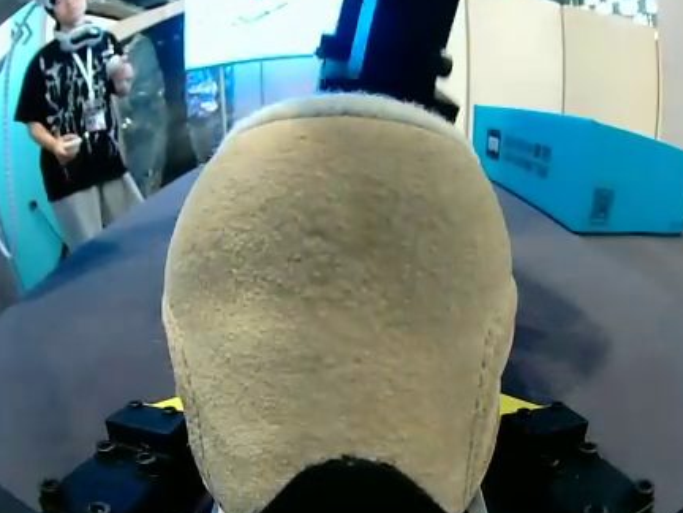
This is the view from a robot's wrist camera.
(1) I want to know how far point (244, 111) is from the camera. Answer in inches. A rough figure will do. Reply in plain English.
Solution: The camera sees point (244, 111) at a depth of 78 inches.
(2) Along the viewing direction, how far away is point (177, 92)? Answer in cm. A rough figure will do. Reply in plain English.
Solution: From the lens, point (177, 92) is about 189 centimeters away.
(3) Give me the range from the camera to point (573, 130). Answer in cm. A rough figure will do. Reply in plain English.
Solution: The distance between the lens and point (573, 130) is 31 centimeters.
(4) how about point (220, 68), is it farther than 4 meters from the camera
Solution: no
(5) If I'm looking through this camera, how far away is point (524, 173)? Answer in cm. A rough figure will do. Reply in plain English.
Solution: The distance between the lens and point (524, 173) is 44 centimeters.
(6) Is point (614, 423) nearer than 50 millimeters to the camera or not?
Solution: no
